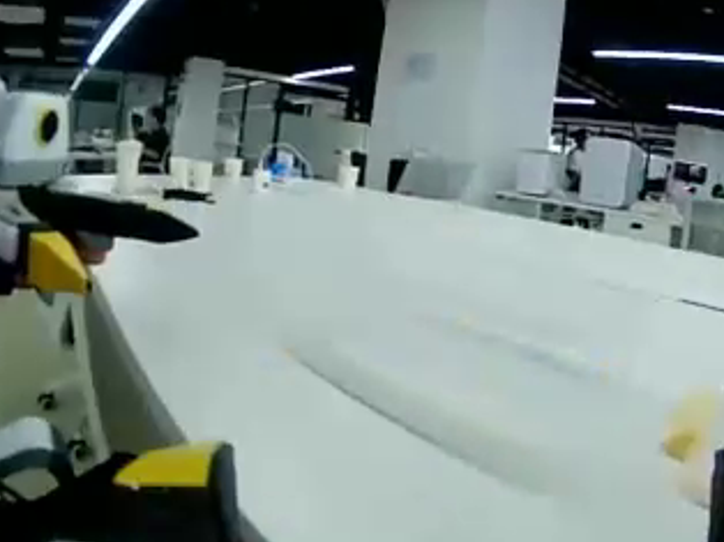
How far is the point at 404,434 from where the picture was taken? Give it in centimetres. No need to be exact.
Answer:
24 centimetres.
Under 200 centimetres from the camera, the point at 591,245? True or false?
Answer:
True.
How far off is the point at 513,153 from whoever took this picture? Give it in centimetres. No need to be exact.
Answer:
339 centimetres.
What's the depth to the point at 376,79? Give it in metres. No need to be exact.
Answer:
3.81 metres.
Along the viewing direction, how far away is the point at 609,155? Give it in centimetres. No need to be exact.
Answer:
245 centimetres.
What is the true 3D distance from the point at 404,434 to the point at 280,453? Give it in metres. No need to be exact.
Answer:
0.07 metres.
